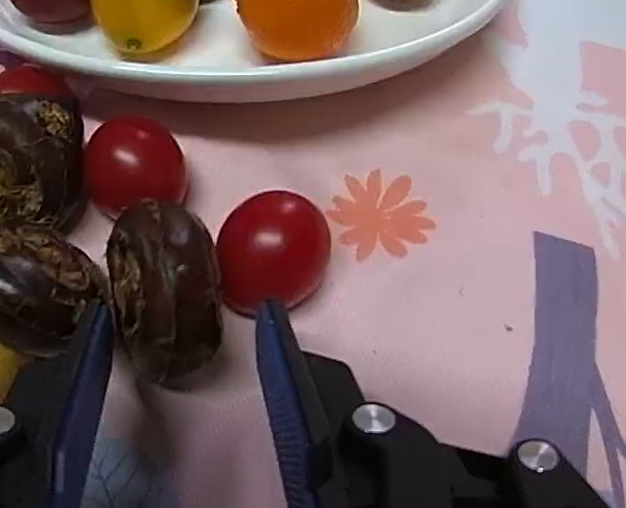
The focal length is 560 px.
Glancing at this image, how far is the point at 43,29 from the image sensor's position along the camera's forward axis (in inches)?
7.22

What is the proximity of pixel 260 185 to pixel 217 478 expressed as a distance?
8.8 cm

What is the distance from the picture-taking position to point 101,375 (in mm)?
104

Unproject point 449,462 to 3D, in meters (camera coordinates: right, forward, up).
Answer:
(0.023, 0.082, -0.033)

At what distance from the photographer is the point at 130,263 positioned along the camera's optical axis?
113 mm

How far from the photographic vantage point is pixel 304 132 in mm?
184

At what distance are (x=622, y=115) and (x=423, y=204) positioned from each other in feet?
0.342

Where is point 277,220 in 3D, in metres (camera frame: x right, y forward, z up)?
(-0.009, 0.138, 0.008)

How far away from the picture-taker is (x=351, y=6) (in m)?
0.168

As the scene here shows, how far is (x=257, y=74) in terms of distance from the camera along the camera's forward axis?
0.476ft

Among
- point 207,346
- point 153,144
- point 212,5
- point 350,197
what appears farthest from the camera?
point 212,5

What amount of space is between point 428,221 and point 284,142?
0.054 m

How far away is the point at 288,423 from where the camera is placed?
0.091 metres

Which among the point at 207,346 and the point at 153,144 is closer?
the point at 207,346

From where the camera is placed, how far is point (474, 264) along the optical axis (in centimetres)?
16.3

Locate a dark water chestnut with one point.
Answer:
(165,303)

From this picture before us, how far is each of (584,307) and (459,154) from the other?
6.7cm

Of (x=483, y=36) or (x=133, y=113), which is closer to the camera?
(x=133, y=113)
